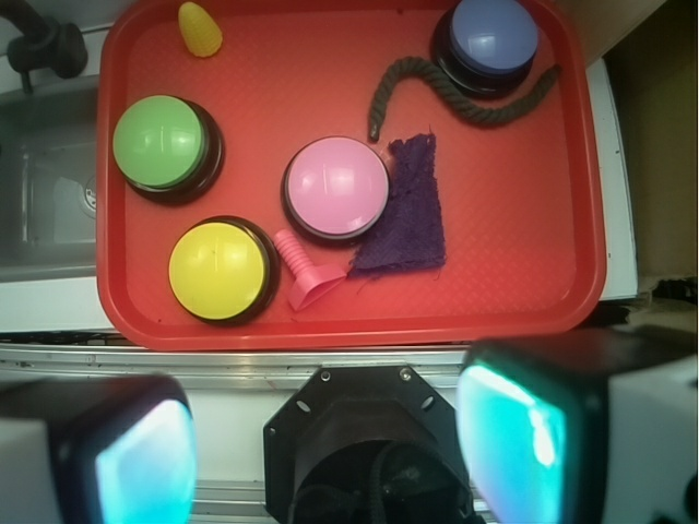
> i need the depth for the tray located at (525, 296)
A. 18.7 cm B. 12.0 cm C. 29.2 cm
C
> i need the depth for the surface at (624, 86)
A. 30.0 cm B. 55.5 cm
A
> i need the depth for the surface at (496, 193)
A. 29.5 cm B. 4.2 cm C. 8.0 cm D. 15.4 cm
A
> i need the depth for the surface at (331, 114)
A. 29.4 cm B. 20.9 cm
A
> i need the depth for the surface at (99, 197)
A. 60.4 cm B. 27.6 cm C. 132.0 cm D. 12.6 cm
B
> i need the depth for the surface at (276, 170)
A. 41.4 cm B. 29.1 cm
B
